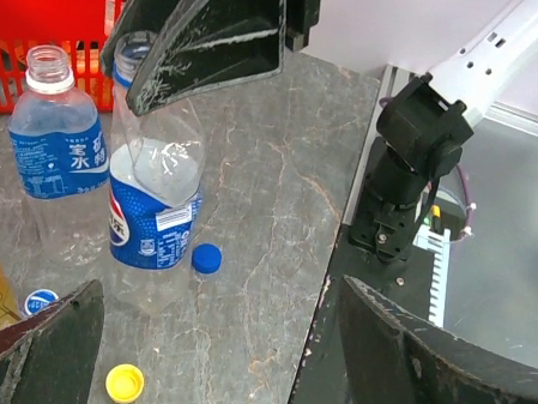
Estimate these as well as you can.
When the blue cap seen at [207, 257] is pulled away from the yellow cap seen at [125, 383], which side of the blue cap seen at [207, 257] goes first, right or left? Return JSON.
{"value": "right"}

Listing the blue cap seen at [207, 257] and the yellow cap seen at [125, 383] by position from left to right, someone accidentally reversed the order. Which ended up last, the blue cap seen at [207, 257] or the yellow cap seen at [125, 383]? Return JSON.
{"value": "the yellow cap"}

